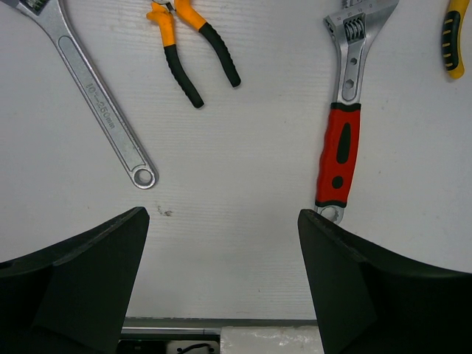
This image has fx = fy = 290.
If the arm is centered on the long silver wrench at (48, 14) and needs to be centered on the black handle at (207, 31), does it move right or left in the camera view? right
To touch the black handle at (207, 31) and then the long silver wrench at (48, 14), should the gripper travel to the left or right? left
